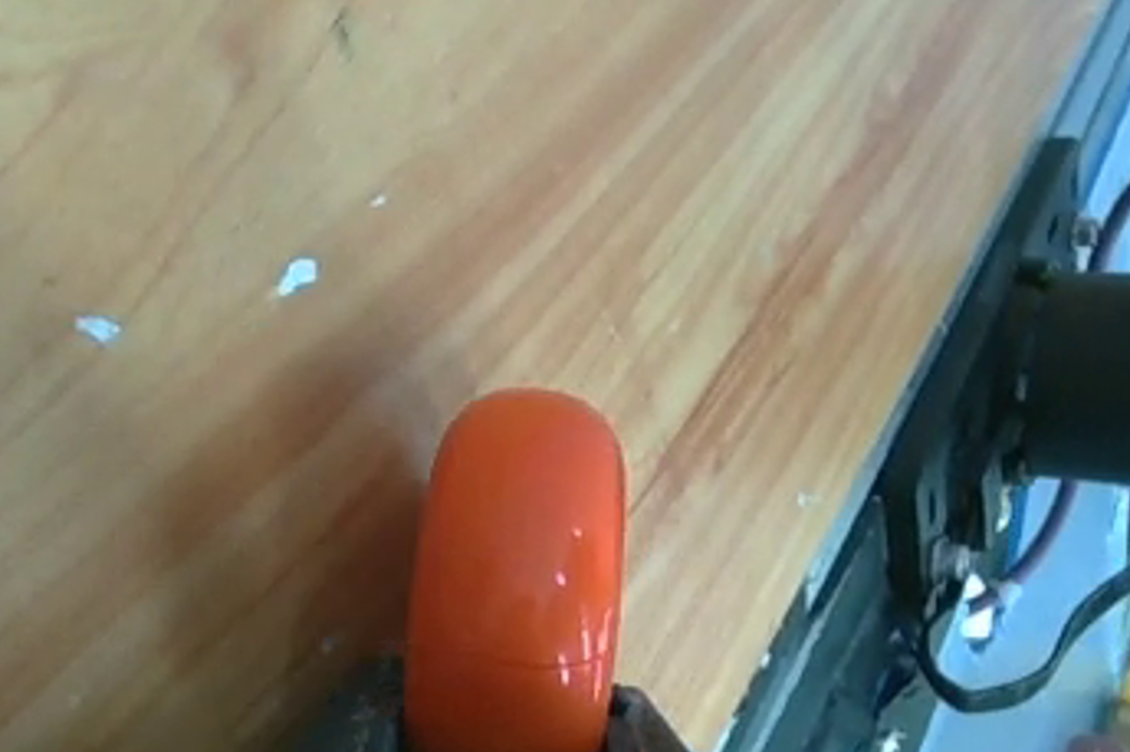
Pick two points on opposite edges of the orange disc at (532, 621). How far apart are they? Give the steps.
Real span ≈ 1.9 cm
Edges: (412, 609), (615, 630)
Span in pixels = √((615 - 412)² + (630 - 609)²) = 204 px
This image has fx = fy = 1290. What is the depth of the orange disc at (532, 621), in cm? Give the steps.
Distance from the camera = focal length × real span / span in pixels = 1290 × 1.9 / 204 = 12.0 cm
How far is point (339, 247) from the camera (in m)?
0.134
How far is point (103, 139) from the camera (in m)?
0.107
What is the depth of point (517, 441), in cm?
12.3
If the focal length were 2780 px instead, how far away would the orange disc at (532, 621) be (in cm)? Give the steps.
Distance from the camera = focal length × real span / span in pixels = 2780 × 1.9 / 204 = 25.9 cm
